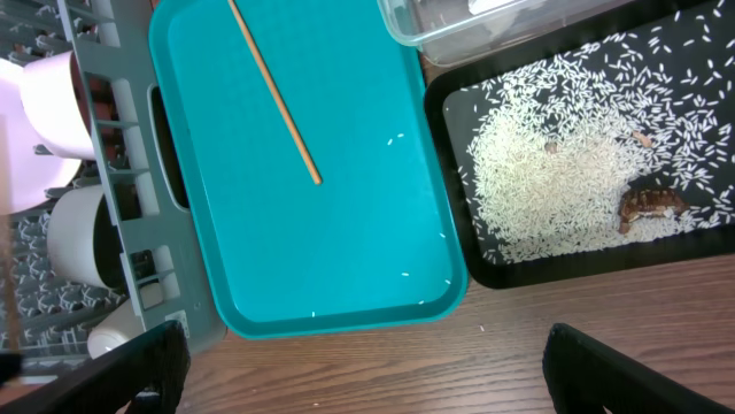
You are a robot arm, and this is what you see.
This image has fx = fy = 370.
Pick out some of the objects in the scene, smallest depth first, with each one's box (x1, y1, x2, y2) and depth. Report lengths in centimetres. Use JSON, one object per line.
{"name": "black tray", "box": [425, 0, 735, 289], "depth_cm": 28.0}
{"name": "brown toy animal", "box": [619, 189, 689, 235], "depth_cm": 29.2}
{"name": "white cup", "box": [47, 185, 124, 289], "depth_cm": 35.2}
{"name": "white cup", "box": [20, 52, 95, 160], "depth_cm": 35.6}
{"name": "white cup", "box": [87, 283, 163, 359], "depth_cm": 37.9}
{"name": "teal plastic tray", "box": [149, 0, 467, 338], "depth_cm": 38.2}
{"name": "gray dish rack", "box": [0, 0, 226, 377], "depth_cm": 41.0}
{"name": "pink plate", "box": [0, 59, 82, 214], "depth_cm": 43.1}

